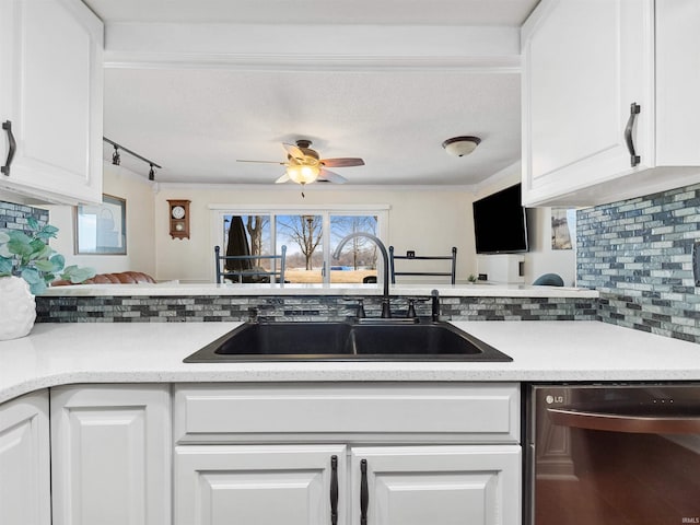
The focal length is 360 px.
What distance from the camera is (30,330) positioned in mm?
1240

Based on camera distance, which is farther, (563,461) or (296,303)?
(296,303)

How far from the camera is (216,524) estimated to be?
866 millimetres

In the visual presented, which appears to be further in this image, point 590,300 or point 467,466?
point 590,300

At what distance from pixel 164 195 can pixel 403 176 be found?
3.54 m

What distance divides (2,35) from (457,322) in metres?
1.73

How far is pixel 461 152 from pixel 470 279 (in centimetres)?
226

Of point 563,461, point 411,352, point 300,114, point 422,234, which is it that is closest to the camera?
point 563,461

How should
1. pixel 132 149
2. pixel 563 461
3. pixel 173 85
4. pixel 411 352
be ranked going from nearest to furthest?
pixel 563 461, pixel 411 352, pixel 173 85, pixel 132 149

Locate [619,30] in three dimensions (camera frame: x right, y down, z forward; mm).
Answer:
(720, -621, 964)

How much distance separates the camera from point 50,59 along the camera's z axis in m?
1.17

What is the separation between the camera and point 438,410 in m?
0.88

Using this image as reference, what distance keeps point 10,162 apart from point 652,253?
202 cm

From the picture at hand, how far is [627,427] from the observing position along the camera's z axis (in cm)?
81

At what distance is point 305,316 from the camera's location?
1492 millimetres

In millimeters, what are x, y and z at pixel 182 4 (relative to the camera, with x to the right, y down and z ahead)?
(-641, -984, 1378)

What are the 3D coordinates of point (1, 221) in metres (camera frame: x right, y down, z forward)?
(-1.29, -0.15, 1.33)

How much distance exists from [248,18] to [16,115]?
2.89ft

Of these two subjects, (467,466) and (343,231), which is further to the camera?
(343,231)

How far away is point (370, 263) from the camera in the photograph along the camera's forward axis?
18.3 feet

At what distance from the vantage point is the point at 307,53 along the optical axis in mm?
1493

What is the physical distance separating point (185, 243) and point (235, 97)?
11.3 feet

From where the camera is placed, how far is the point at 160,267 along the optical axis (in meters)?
5.44
